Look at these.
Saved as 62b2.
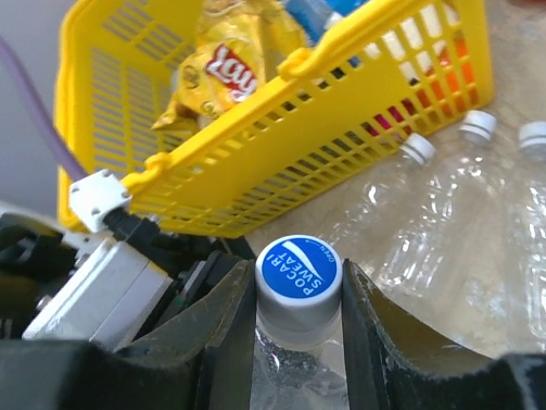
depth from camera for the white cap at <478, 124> Approx. 40.3 centimeters
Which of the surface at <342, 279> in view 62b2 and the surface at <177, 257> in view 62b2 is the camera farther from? The surface at <177, 257> in view 62b2
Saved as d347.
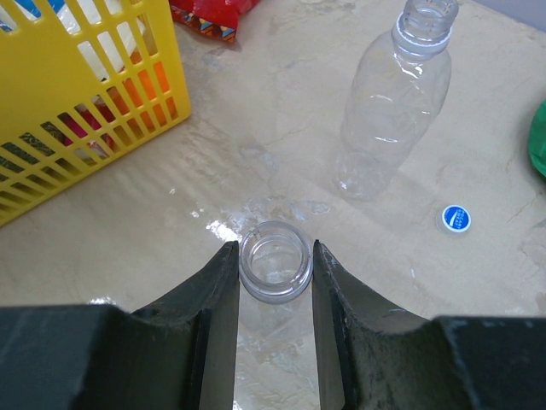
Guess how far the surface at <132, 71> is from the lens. Approx. 27.8 centimeters
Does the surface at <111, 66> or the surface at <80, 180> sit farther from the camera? The surface at <80, 180>
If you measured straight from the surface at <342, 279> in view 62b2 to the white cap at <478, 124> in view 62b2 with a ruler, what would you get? Approx. 34.0 centimeters
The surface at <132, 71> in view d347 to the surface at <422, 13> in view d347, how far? Approx. 22.3 centimeters
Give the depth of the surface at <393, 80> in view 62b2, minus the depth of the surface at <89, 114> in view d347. 5.8 centimeters
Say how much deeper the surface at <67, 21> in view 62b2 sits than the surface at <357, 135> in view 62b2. Approx. 12.3 centimeters
